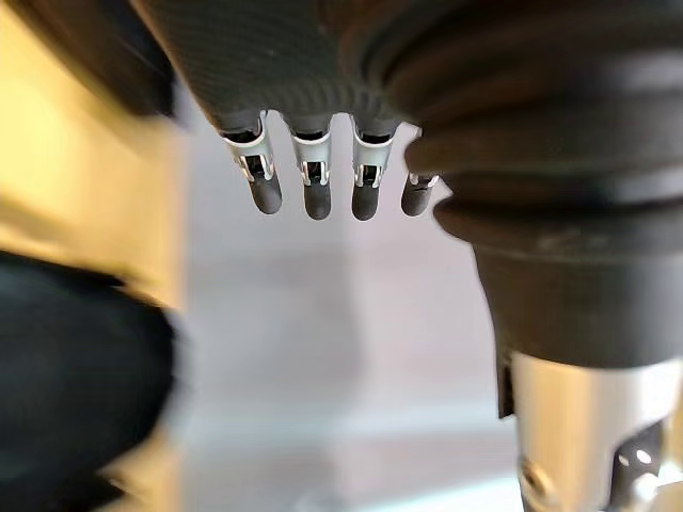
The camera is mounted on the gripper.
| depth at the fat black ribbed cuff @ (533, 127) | 1.7 inches |
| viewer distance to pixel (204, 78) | 3.0 inches |
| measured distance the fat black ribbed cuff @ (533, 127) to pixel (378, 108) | 2.1 inches |
